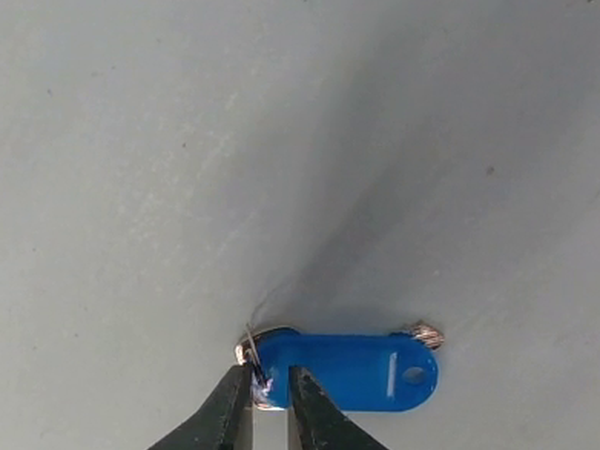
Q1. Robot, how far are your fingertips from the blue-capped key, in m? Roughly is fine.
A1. 0.03 m

